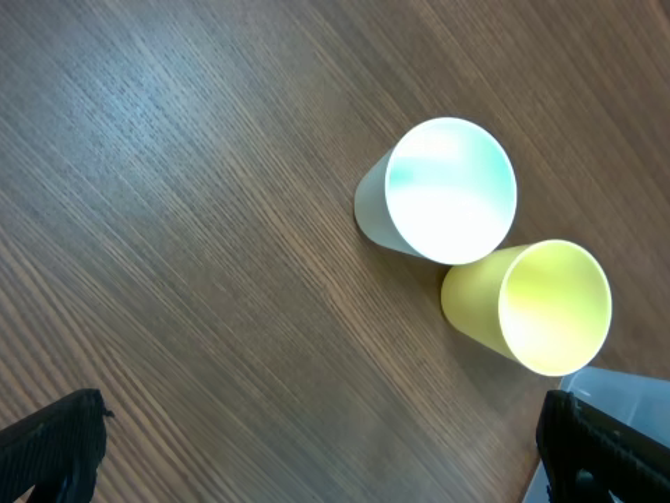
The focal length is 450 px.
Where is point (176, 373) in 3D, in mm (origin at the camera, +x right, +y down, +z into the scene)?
(-98, 76, 278)

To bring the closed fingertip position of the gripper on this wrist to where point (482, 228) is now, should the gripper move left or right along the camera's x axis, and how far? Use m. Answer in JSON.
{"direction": "right", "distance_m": 0.085}

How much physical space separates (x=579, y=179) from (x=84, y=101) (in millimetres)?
361

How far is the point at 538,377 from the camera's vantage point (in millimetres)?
351

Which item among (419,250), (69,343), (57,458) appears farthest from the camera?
(69,343)

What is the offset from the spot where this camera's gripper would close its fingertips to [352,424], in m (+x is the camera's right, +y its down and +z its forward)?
(0.015, 0.084, 0.214)

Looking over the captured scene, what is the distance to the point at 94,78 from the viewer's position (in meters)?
0.268

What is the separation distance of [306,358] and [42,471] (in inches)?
9.10

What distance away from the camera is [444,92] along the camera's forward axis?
0.332 metres

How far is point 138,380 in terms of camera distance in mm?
272

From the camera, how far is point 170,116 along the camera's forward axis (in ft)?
0.918

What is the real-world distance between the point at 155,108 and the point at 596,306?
0.292 meters

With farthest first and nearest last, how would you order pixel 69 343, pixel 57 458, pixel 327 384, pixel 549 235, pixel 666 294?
pixel 666 294 → pixel 549 235 → pixel 327 384 → pixel 69 343 → pixel 57 458

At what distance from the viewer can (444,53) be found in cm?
33.3

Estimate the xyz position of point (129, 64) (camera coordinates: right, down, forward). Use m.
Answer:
(-0.126, -0.114, 0.273)

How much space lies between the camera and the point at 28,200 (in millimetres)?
257

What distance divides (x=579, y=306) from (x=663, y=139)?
21.6 cm

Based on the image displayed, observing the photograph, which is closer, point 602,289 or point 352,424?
point 602,289

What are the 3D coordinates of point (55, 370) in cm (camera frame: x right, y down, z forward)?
(-16.4, 7.0, 26.0)

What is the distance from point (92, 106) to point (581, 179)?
1.172ft

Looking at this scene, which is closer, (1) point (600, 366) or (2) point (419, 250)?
(2) point (419, 250)

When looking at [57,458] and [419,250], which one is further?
[419,250]

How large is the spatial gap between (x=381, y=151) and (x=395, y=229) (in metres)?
0.102

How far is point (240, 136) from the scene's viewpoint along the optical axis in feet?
0.957

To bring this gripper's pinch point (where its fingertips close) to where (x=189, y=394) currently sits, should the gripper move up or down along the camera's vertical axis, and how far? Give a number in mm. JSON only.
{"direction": "down", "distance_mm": 56}

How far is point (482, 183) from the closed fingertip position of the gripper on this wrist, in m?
0.199

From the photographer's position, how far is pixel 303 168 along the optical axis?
302mm
